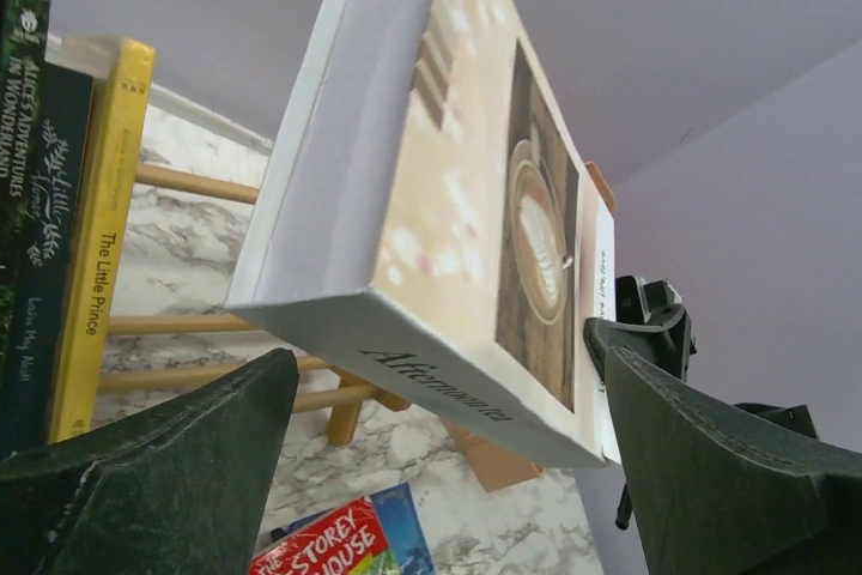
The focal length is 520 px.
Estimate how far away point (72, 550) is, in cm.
6.5
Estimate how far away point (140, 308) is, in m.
0.450
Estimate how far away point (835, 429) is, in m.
0.696
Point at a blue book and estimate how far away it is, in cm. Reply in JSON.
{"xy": [393, 500], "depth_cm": 53.2}
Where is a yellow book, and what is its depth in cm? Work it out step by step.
Position in the image: (115, 59)
Edges: (100, 364), (103, 38)
Size in the image = sqrt((103 - 100)**2 + (364 - 38)**2) = 326 px
True size ~ 14.7 cm
Distance from the camera = focal length * true size / size in the image = 520 * 14.7 / 326 = 23.4 cm
